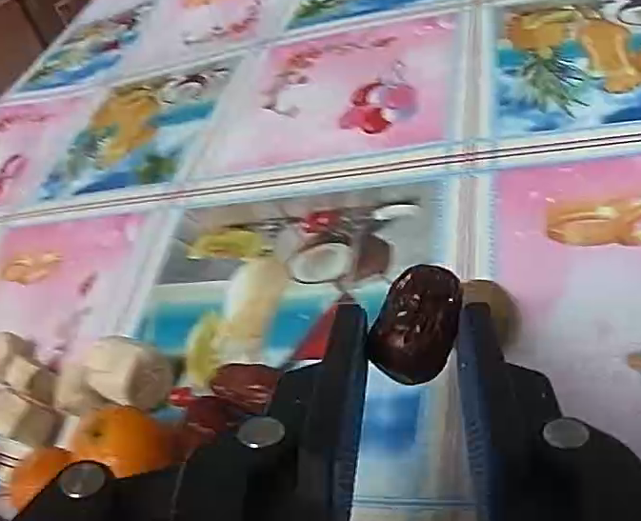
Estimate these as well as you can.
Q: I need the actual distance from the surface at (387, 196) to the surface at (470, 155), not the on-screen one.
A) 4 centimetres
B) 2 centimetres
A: A
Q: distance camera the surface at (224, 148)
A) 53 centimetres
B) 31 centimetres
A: B
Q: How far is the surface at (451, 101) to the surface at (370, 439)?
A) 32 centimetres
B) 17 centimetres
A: B
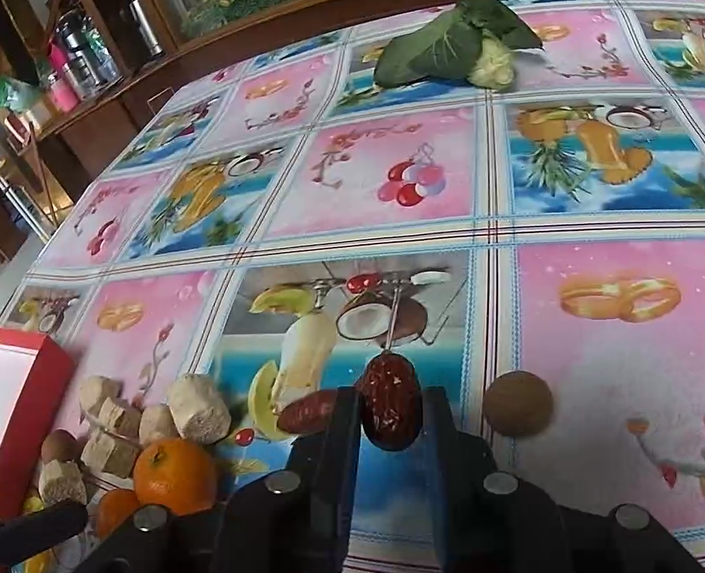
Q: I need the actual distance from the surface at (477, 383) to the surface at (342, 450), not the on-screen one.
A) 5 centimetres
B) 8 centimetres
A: B
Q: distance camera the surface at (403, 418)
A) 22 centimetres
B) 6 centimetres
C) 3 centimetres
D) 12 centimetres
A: D
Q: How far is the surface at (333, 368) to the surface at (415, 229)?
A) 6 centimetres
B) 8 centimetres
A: B
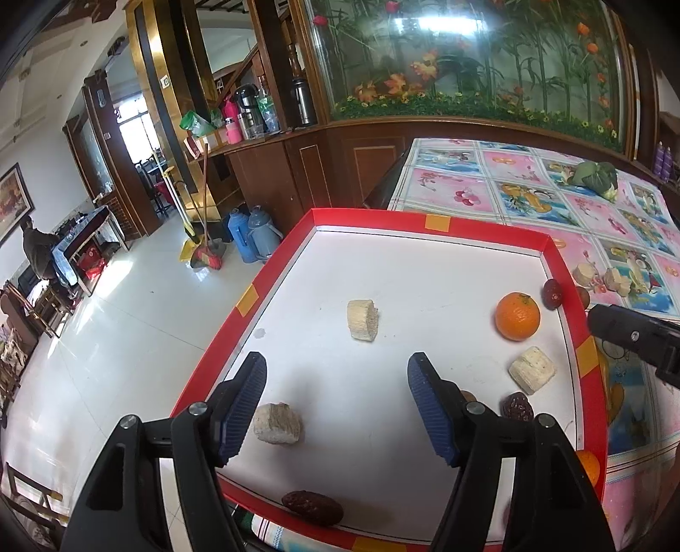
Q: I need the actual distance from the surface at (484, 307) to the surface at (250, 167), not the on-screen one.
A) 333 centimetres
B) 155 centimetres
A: B
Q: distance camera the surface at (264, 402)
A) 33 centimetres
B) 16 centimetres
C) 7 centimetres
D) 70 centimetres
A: B
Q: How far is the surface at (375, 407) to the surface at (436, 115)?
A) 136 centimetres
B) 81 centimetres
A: A
